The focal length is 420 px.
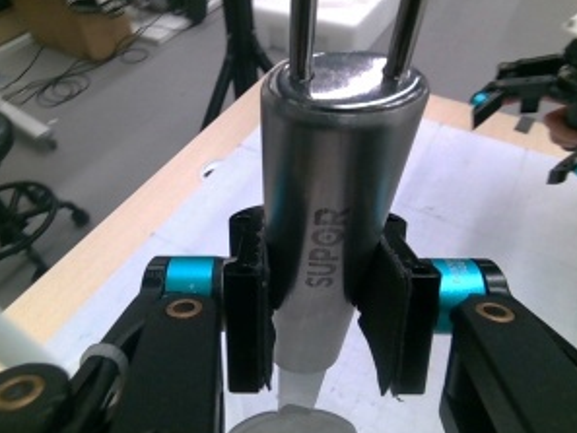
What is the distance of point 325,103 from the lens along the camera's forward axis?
6.4cm

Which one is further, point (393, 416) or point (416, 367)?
point (393, 416)

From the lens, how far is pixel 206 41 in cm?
219.3

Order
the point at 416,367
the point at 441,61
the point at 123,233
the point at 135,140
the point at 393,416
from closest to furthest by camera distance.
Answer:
the point at 416,367 < the point at 393,416 < the point at 123,233 < the point at 135,140 < the point at 441,61

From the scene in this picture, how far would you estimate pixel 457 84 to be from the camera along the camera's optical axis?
1891 millimetres

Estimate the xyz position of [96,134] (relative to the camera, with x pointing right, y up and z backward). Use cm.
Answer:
(-78.5, 33.3, -168.0)

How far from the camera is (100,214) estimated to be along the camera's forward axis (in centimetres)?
139.0

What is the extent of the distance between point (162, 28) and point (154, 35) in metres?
0.080

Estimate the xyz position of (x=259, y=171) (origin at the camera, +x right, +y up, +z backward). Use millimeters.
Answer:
(-43, 65, -608)

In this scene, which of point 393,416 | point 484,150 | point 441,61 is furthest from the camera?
point 441,61

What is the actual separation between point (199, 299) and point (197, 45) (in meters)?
2.322

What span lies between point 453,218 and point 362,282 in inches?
19.19

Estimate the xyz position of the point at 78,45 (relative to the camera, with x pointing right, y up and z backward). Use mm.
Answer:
(-1023, 834, -2001)

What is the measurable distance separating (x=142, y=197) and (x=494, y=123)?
1.846 feet

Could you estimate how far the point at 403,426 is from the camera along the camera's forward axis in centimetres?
38.0

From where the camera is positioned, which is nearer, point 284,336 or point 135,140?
point 284,336

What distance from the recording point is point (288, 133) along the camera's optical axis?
6.8cm

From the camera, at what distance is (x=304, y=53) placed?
2.58 inches

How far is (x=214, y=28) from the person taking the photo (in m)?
2.293

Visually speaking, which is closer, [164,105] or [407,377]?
[407,377]

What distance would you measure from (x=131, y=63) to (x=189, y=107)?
1.761 ft

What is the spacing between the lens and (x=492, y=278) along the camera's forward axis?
84 mm

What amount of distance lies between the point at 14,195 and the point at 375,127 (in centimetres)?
150.5
